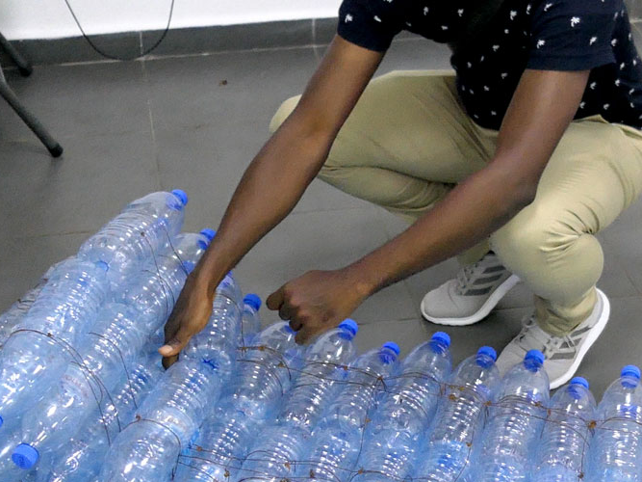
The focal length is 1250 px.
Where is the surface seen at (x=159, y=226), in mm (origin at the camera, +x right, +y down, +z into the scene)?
(-331, -30, 2626)

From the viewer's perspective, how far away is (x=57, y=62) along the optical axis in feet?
13.1

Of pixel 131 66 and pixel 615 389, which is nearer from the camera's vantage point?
pixel 615 389

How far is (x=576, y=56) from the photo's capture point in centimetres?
211

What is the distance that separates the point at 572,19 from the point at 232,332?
87 cm

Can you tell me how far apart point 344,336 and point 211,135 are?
4.11ft

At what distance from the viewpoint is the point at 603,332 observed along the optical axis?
272cm

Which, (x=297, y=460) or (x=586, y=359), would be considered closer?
(x=297, y=460)

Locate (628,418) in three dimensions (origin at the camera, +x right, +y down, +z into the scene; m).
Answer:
(0.58, 0.33, 2.30)

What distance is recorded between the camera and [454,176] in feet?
8.65

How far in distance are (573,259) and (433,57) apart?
1691 millimetres

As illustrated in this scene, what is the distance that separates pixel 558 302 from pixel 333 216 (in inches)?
32.1

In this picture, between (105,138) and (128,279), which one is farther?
(105,138)

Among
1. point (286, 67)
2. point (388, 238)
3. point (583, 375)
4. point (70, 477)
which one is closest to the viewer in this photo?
point (70, 477)

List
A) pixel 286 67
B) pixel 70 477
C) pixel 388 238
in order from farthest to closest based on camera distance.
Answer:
pixel 286 67 > pixel 388 238 > pixel 70 477

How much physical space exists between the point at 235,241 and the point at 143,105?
1.64 metres

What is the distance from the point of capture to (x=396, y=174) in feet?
8.69

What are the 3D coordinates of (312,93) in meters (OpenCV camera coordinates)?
(-0.01, -0.27, 2.33)

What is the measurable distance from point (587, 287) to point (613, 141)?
0.30m

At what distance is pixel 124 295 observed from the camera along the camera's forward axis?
2.43 meters

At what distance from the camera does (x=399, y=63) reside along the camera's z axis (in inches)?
156

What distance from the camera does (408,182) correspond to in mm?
2658

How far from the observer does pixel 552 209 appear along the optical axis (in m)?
2.35
